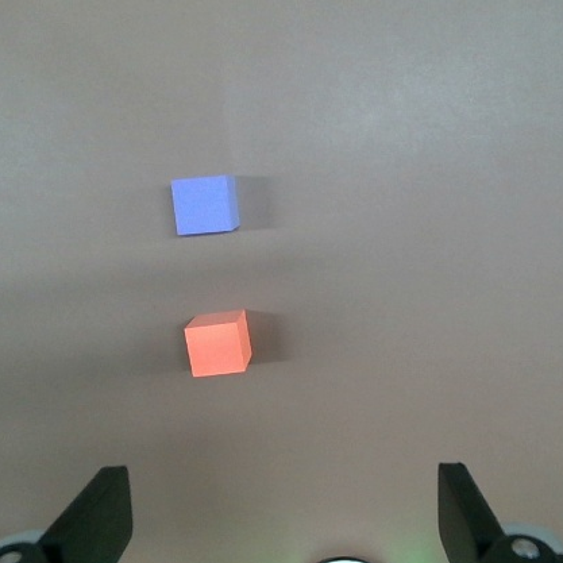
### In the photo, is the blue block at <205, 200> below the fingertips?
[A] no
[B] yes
[A]

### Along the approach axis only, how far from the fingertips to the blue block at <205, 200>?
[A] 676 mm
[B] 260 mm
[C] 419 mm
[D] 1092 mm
[C]

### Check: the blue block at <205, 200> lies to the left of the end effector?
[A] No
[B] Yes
[B]

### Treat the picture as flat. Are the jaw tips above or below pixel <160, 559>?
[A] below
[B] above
[B]

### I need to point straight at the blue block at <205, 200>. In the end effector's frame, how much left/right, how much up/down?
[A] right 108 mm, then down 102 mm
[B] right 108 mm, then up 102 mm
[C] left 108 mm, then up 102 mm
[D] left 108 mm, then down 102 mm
[C]

